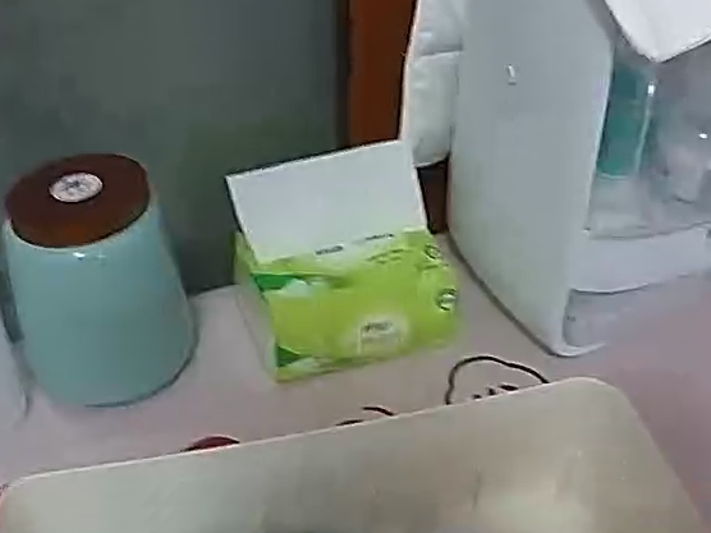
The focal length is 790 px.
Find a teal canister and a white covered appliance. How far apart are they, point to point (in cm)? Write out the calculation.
Teal canister: pixel (97, 284), depth ≈ 43.8 cm
White covered appliance: pixel (634, 124), depth ≈ 40.4 cm
Difference across the image ≈ 32.2 cm
Depth difference = 43.8 − 40.4 = 3.4 cm
Distance = √(difference across the image² + depth difference²) = √(32.2² + 3.4²) = 32.4 cm
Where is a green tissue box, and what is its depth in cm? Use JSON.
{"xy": [347, 284], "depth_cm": 48.2}
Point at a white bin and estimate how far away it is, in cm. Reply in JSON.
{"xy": [315, 476], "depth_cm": 38.2}
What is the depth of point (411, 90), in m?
0.488
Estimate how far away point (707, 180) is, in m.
0.434
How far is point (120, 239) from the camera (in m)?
0.432
